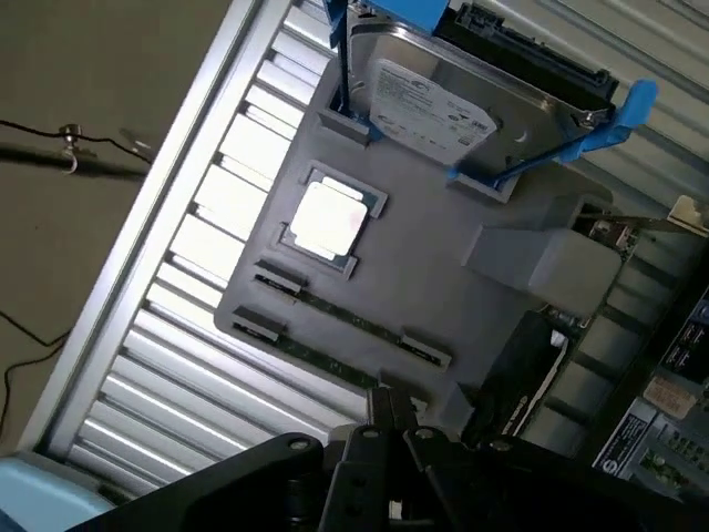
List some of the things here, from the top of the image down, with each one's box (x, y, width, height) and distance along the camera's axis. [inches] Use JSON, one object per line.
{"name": "black plastic part", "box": [434, 3, 184, 108], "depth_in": 5.8}
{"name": "silver hard drive", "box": [348, 11, 265, 166], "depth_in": 7.4}
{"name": "light blue plastic object", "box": [480, 80, 178, 108], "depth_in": 5.4}
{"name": "gray plastic block", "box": [464, 226, 157, 92], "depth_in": 6.4}
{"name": "black plastic part", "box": [462, 311, 97, 133], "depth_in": 9.8}
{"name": "light blue plastic object", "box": [0, 457, 114, 75], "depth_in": 11.7}

